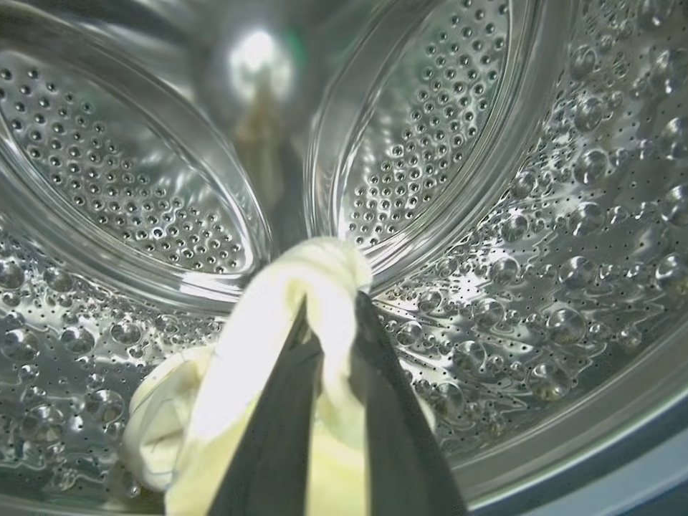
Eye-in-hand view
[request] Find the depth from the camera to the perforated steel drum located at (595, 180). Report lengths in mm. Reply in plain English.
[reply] Approximately 268 millimeters.
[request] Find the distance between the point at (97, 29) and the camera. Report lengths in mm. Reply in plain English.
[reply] Estimated at 238 millimeters.
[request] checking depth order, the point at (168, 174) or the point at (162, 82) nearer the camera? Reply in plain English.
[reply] The closer one is the point at (162, 82).
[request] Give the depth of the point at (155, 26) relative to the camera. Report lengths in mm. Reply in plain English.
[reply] It's about 245 millimeters away.
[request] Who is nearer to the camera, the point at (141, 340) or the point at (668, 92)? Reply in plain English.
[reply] Going with the point at (668, 92).
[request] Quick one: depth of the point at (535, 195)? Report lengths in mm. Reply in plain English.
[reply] It's about 318 millimeters away.
